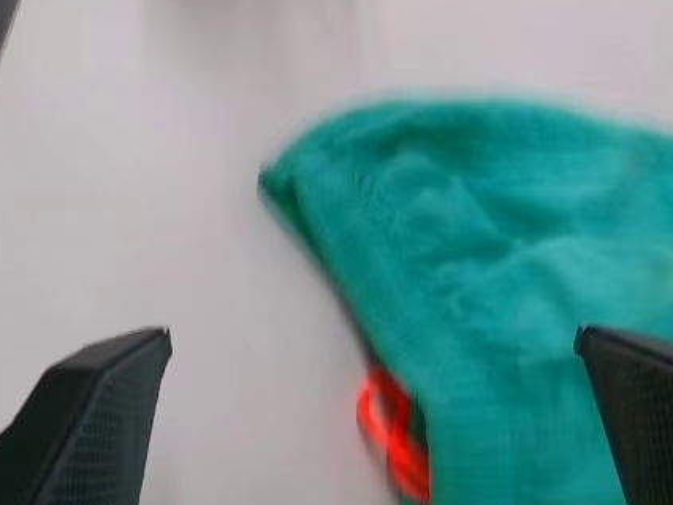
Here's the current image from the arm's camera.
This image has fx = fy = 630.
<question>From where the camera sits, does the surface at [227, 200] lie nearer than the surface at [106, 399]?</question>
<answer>no</answer>
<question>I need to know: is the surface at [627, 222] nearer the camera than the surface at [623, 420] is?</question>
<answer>no</answer>
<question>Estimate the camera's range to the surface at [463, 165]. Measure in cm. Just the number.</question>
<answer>26.2</answer>
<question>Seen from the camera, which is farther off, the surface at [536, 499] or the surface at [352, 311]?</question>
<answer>surface at [352, 311]</answer>
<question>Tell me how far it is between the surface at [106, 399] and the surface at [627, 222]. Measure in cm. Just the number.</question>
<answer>26.2</answer>
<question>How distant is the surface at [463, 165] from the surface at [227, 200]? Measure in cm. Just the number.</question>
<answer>9.8</answer>
